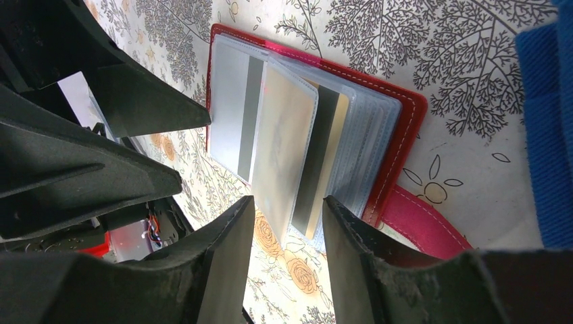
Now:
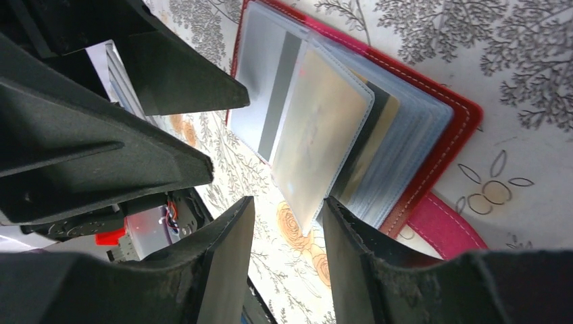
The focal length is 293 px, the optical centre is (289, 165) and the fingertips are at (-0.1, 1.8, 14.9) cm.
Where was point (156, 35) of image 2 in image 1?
[123, 67]
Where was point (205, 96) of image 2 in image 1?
[171, 118]
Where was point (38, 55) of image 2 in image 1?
[16, 90]
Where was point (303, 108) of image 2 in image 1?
[268, 120]
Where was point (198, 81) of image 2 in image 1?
[164, 105]
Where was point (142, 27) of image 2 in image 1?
[111, 60]
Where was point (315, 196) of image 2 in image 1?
[287, 201]
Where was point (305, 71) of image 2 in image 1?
[267, 87]
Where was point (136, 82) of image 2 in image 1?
[104, 108]
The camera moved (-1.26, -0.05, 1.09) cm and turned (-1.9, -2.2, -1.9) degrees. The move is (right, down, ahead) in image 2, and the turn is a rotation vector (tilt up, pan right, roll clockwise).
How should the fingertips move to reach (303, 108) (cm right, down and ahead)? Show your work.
In image 1: (268, 120)
Lens distortion: small
Without the rotation = (268, 120) rotated by (1.9, 2.2, 1.9) degrees = (281, 110)
Disparity in x = 281 − 303 = -22 px
Pixels from centre = 281 − 289 = -8 px
Depth = (focal length × move right − pixels from centre × move ahead) ÷ disparity = (293 × (-1.26) − (-8) × 1.09) ÷ (-22) = (-369.18 − (-8.72)) ÷ (-22) = -360.46 ÷ (-22) = 16.4 cm
Right of the camera = (x − centre x) × depth ÷ focal length = (303 − 289) × 16.4 ÷ 293 = 0.8 cm
Down from the camera = (y − centre y) × depth ÷ focal length = (108 − 165) × 16.4 ÷ 293 = -3.2 cm
From the fingertips = (right, down, depth) − fingertips = (0.8, -3.2, 16.4) − (-0.1, 1.8, 14.9) = (0.9, -5.0, 1.5) cm
Between the fingers? no
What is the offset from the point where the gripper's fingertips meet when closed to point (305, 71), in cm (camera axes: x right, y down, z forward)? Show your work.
In image 1: (267, 87)
Lens distortion: small
Without the rotation = (267, 87) rotated by (1.9, 2.2, 1.9) degrees = (281, 76)
Disparity in x = 281 − 305 = -24 px
Pixels from centre = 281 − 289 = -8 px
Depth = (focal length × move right − pixels from centre × move ahead) ÷ disparity = (293 × (-1.26) − (-8) × 1.09) ÷ (-24) = (-369.18 − (-8.72)) ÷ (-24) = -360.46 ÷ (-24) = 15.0 cm
Right of the camera = (x − centre x) × depth ÷ focal length = (305 − 289) × 15.0 ÷ 293 = 0.8 cm
Down from the camera = (y − centre y) × depth ÷ focal length = (71 − 165) × 15.0 ÷ 293 = -4.8 cm
From the fingertips = (right, down, depth) − fingertips = (0.8, -4.8, 15.0) − (-0.1, 1.8, 14.9) = (0.9, -6.6, 0.1) cm
Between the fingers? no
